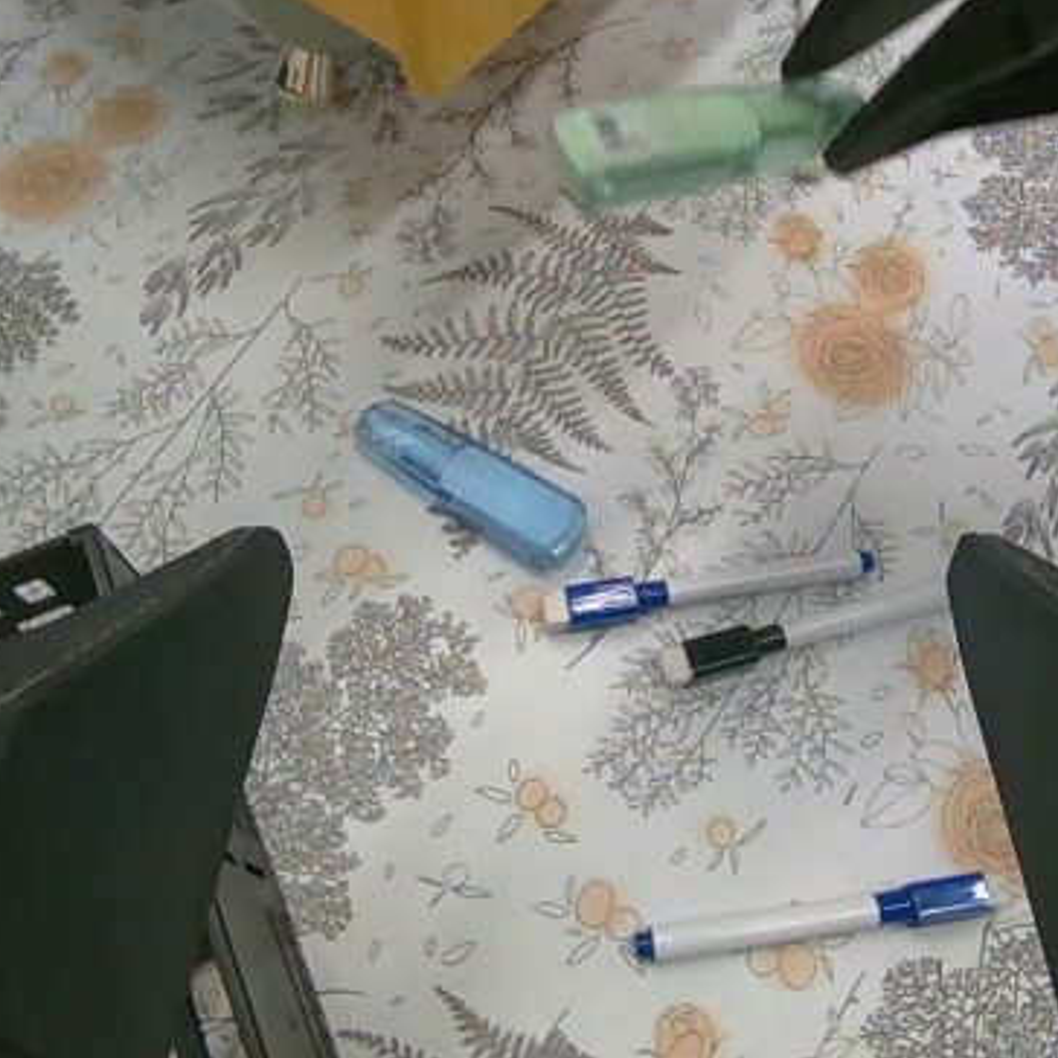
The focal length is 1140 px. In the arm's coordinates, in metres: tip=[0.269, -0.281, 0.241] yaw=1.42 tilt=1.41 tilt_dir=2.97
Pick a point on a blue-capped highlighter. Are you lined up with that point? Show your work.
Blue-capped highlighter: at (530, 518)
Where the gripper would land if lowered vertically: (553, 853)
Gap right in the image ≈ -0.012 m
Gap up in the image ≈ 0.099 m
Image right, in the arm's axes = (cos(yaw), sin(yaw)) = (cos(1.42), sin(1.42)) = (0.150, 0.989)
Image up, in the arm's axes = (-sin(yaw), cos(yaw)) = (-0.989, 0.150)
Move = gap right × image right + gap up × image up = -0.012 × (0.150, 0.989) + 0.099 × (-0.989, 0.150) = (-0.100, 0.003) m
Goal = tip + move = (0.269, -0.281) + (-0.100, 0.003) = (0.169, -0.278) m
Distance to move = √((-0.100)² + 0.003²) = 0.100 m
Lined up (within 0.02 m)? 0.100 ≥ 0.02, so no
